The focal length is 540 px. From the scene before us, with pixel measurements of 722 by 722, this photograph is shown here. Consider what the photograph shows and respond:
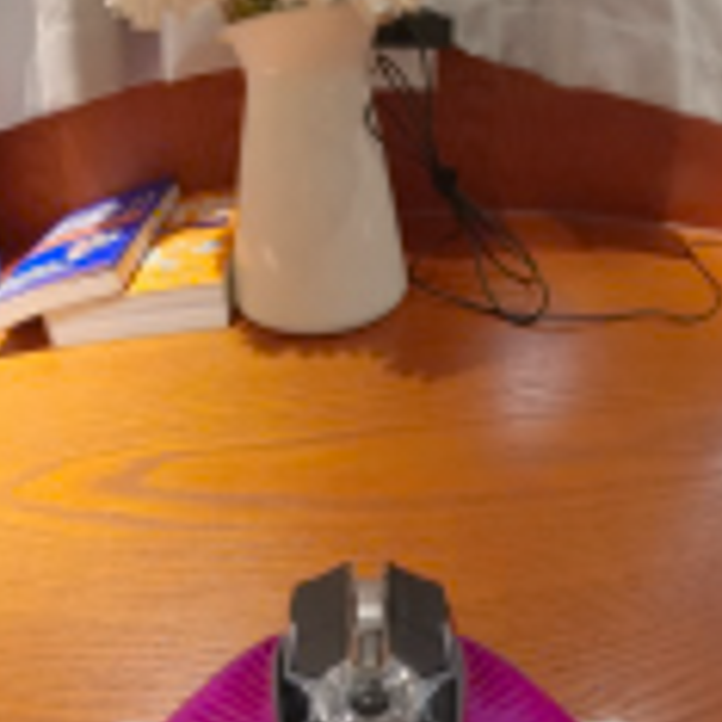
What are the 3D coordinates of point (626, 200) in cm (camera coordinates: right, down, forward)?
(31.3, -20.1, 57.0)

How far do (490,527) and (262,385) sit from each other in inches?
6.60

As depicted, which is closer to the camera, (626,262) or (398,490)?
(398,490)

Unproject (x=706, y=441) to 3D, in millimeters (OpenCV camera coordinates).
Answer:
(215, 42, 283)

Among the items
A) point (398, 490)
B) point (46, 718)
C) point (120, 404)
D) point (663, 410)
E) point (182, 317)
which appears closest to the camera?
point (46, 718)

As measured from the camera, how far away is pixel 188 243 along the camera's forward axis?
1.410ft

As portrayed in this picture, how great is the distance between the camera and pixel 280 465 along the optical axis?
0.28 metres

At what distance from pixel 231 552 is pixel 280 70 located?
0.27 meters

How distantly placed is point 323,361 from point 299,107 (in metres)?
0.17

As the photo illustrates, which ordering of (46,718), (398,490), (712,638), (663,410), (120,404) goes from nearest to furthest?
(46,718)
(712,638)
(398,490)
(663,410)
(120,404)

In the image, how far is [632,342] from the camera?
0.37 m

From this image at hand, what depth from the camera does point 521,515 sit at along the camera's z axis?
24.8 cm

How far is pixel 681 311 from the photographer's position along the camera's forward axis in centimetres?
40.9

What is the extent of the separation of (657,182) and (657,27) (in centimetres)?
26.0

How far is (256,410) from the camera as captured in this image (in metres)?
0.32

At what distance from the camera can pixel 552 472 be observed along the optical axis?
0.27m

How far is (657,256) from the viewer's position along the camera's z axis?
502 millimetres

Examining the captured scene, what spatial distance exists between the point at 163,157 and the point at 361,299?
30.7 centimetres

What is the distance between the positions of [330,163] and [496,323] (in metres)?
0.16

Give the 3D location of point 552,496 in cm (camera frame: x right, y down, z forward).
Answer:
(9.7, 6.7, 25.6)

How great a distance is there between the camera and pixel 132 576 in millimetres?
223

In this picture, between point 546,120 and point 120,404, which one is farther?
point 546,120

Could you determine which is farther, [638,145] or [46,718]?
[638,145]
